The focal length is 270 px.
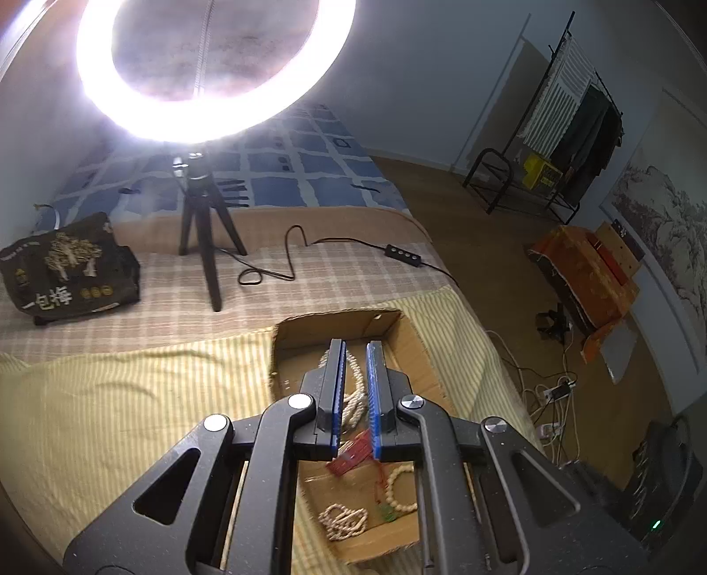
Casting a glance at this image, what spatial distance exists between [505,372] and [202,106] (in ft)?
1.850

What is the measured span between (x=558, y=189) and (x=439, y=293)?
2.262 meters

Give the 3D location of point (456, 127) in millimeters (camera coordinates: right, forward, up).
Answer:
(748, 1668, 1109)

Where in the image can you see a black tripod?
(206, 230)

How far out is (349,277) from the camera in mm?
440

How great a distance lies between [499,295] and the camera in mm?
1090

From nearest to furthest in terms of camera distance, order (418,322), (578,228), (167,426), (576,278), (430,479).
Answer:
(430,479) < (167,426) < (418,322) < (576,278) < (578,228)

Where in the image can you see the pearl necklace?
(354, 389)

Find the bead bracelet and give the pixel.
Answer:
(398, 491)

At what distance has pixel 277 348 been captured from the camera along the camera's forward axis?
0.309m

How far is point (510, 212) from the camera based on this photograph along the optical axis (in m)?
1.837

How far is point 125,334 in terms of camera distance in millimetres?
259

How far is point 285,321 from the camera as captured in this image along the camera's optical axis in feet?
0.923

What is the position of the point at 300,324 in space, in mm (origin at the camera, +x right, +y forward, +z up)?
(-60, 296, -51)

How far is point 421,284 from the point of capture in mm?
477

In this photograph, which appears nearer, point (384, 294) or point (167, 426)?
point (167, 426)

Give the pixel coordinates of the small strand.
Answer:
(345,522)

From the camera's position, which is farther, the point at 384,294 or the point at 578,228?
the point at 578,228

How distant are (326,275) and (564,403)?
3.549ft

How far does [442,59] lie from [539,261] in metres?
1.396

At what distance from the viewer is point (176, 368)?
0.260m

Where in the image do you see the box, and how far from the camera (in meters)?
(416, 354), 0.320 meters
